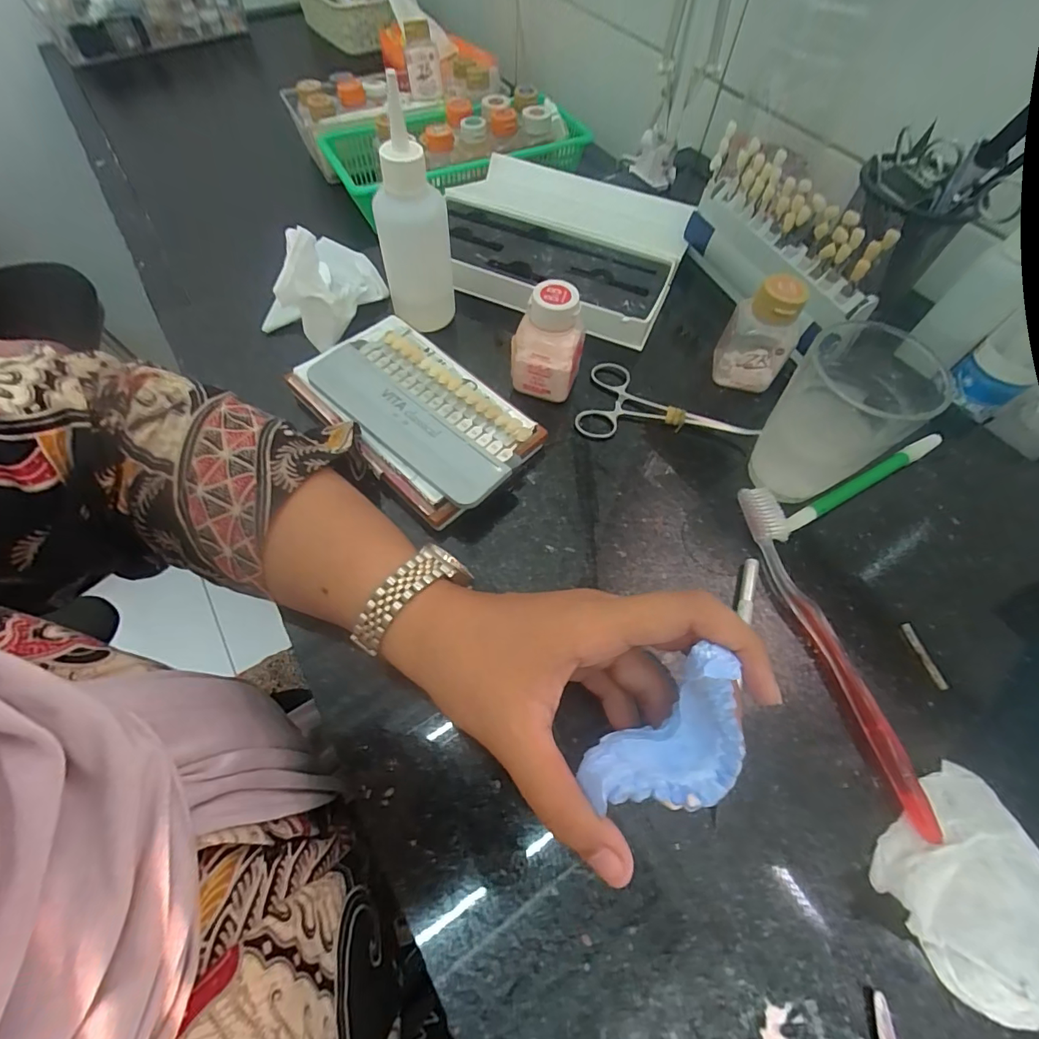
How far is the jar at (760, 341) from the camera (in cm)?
32.2
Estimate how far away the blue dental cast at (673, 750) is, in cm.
17.0
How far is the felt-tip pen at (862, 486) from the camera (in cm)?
30.8
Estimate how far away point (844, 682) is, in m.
0.251
